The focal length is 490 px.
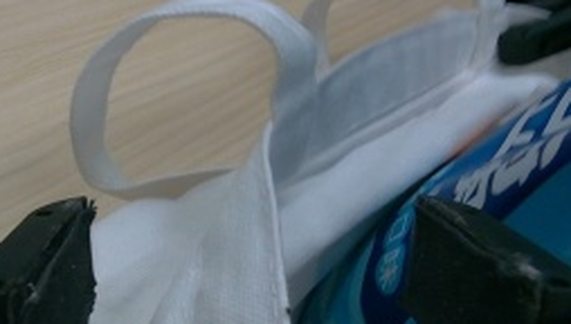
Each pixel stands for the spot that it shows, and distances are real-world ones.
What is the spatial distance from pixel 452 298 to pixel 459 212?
0.016 metres

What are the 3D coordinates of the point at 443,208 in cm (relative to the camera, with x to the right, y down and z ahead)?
(2.9, 0.9, 9.5)

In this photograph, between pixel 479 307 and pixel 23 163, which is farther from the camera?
pixel 23 163

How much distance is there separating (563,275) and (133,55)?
29.2cm

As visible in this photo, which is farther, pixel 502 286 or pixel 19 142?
pixel 19 142

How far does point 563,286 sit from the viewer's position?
0.072 m

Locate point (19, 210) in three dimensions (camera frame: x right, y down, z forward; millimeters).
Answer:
(-127, 23, 216)

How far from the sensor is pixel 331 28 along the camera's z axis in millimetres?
424

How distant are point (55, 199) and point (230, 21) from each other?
0.209 meters

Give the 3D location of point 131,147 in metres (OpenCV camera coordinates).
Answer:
(-0.086, -0.008, 0.264)

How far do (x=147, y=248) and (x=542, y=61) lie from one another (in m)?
0.223

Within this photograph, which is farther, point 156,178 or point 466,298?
point 156,178

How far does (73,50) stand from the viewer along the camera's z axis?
29.8 centimetres

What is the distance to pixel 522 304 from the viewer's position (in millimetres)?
72

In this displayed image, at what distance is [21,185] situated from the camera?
224 millimetres

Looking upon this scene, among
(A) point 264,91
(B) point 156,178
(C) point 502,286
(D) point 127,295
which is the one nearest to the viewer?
(C) point 502,286

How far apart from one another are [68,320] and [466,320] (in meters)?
0.067

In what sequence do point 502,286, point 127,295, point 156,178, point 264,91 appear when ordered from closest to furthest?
1. point 502,286
2. point 127,295
3. point 156,178
4. point 264,91

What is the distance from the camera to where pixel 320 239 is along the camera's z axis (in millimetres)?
175

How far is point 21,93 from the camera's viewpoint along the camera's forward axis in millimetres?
261

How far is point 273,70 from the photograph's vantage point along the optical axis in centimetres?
35.6

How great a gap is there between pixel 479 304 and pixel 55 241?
6.9 cm

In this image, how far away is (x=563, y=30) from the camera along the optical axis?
0.904 ft
